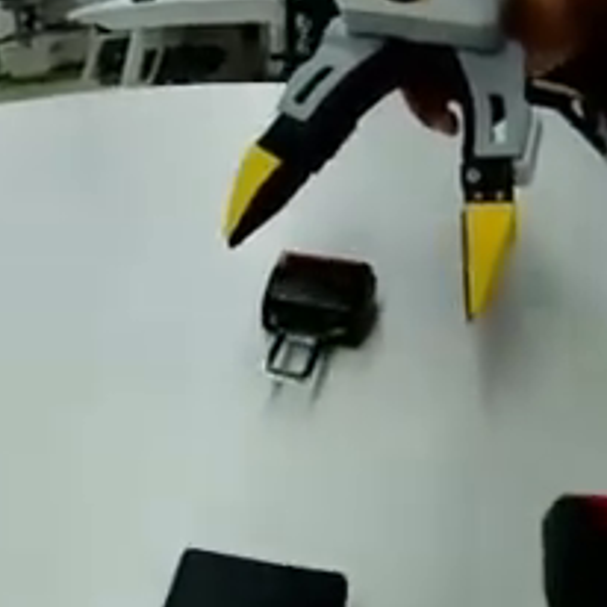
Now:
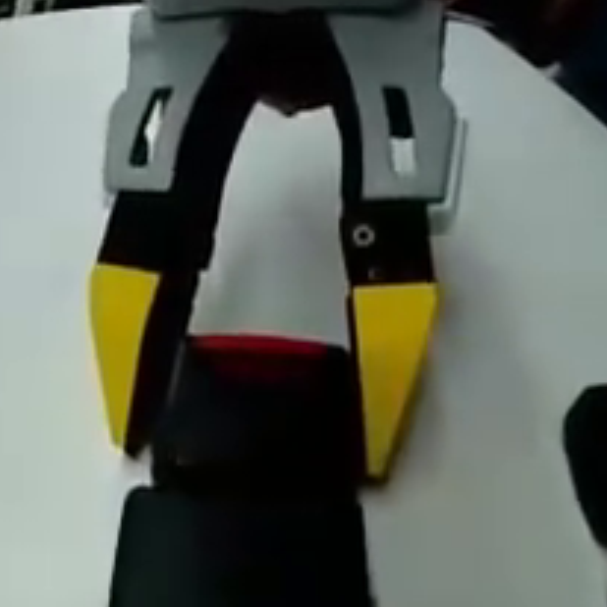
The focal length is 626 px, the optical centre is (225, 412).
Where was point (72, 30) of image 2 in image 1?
[188, 107]
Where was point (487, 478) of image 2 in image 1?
[472, 564]
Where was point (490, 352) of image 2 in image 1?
[499, 454]
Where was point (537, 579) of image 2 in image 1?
out of view
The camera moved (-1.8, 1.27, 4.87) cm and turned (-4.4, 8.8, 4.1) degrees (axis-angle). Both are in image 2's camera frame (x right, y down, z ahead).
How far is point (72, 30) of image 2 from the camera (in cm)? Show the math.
In image 1: (188, 107)
Lens distortion: too large to triangulate
Depth: about 51.7 cm
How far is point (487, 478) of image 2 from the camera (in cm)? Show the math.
In image 1: (472, 564)
Lens distortion: too large to triangulate
Depth: about 16.7 cm
